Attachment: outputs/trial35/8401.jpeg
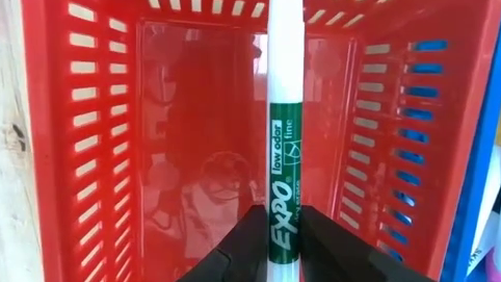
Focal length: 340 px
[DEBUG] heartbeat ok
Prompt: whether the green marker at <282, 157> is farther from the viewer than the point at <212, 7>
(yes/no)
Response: no

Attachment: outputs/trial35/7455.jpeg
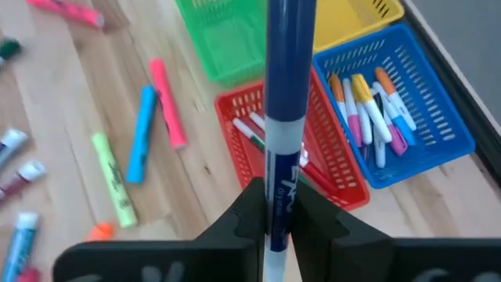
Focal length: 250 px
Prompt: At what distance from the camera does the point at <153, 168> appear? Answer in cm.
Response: 31.0

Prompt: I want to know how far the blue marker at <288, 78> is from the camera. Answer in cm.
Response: 5.9

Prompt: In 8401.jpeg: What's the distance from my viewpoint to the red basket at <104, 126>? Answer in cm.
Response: 10.4

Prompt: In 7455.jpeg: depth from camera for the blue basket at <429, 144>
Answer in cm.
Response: 29.1

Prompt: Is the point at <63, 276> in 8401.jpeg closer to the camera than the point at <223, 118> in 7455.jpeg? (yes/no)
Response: yes

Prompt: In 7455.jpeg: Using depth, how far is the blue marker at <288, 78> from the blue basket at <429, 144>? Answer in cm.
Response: 30.4

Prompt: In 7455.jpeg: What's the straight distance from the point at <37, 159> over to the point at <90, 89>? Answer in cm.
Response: 10.9

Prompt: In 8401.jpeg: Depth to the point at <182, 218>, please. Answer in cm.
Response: 14.7

